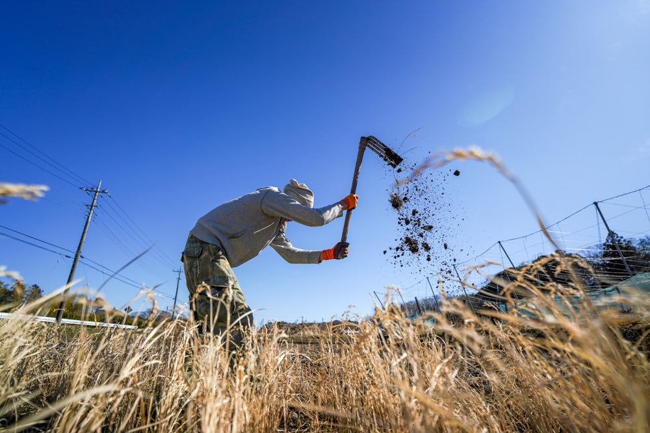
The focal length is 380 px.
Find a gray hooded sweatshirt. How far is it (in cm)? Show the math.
Pixel: (262, 224)
Edge pixels: (190, 231), (341, 215)
Apparent span = sqrt((341 - 190)^2 + (231 - 215)^2) = 152 px
Physical span: about 89.1 cm
Distance = focal length * physical span / apparent span = 380 * 89.1 / 152 = 222.8 cm
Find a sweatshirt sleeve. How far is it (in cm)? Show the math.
Pixel: (298, 210)
Edge pixels: (262, 203), (342, 215)
Apparent span = sqrt((342 - 262)^2 + (215 - 203)^2) = 81 px
Physical span: about 47.6 cm
Distance = focal length * physical span / apparent span = 380 * 47.6 / 81 = 223.3 cm
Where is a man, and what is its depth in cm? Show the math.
Pixel: (244, 244)
Edge pixels: (190, 300), (355, 195)
Apparent span = sqrt((355 - 190)^2 + (300 - 195)^2) = 196 px
Physical span: about 111.3 cm
Distance = focal length * physical span / apparent span = 380 * 111.3 / 196 = 215.8 cm
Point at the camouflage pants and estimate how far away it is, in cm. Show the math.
Pixel: (214, 290)
Edge pixels: (190, 234), (239, 346)
Apparent span = sqrt((239 - 190)^2 + (346 - 234)^2) = 122 px
Physical span: about 59.7 cm
Distance = focal length * physical span / apparent span = 380 * 59.7 / 122 = 186.0 cm
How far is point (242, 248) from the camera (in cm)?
219.9
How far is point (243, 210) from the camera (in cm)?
221.0
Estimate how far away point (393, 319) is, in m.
1.172
